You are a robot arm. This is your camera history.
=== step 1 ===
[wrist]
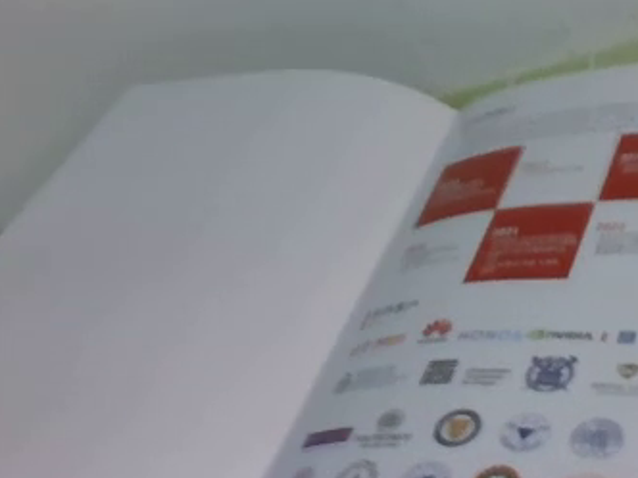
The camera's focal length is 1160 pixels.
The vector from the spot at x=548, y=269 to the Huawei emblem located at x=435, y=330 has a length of 5 centimeters.
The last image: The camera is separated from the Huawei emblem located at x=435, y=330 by 47 centimeters.
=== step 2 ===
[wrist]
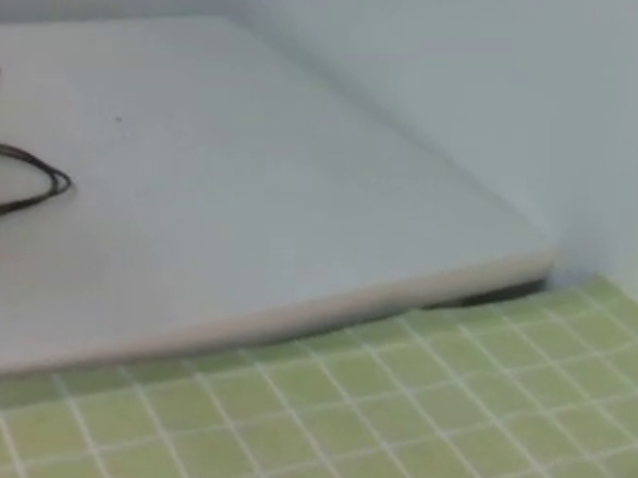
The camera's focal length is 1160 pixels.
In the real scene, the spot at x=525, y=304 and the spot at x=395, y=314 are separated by 10 centimeters, point to point.
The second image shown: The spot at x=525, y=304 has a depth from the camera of 87 centimeters.
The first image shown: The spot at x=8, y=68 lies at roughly 77 centimeters from the camera.
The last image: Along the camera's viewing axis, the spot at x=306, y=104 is 118 centimeters out.
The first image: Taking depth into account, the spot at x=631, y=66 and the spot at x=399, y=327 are 20 centimeters apart.
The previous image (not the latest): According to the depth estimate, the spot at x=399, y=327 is 48 centimeters from the camera.
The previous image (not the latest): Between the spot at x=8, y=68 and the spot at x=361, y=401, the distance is 42 centimeters.
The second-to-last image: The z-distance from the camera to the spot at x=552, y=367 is 42 centimeters.
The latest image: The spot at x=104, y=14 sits 169 centimeters from the camera.
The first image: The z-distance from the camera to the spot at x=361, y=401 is 45 centimeters.
